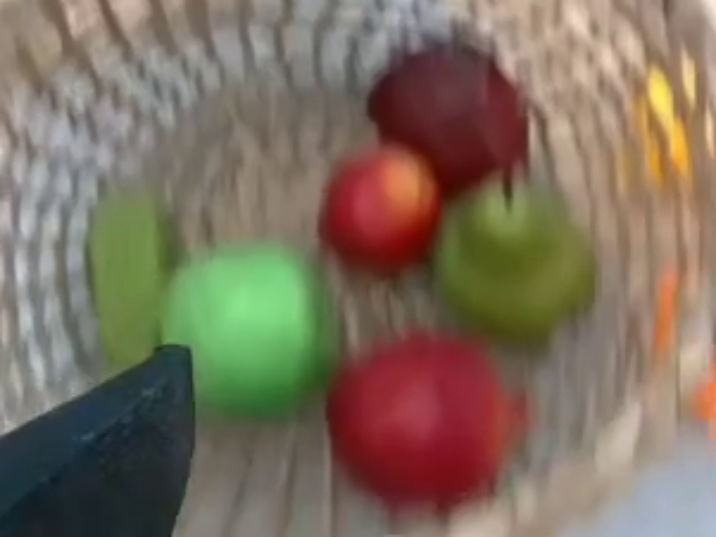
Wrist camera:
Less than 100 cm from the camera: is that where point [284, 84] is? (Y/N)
Y
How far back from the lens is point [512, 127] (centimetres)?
39.1 cm or so.
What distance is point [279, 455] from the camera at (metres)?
That's 0.382 m.
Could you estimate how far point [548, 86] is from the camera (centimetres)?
About 41.2 cm.
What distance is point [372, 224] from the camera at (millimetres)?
It's about 382 mm away.
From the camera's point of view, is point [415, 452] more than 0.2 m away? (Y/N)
Y
